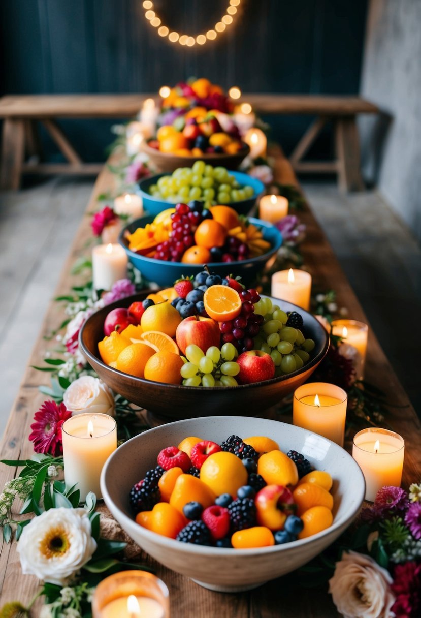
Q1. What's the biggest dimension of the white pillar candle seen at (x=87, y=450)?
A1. 0.12m

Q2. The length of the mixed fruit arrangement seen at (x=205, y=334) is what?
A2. 0.30m

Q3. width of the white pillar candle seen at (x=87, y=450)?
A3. 0.06m

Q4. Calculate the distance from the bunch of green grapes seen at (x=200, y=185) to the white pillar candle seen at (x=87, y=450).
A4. 0.92m

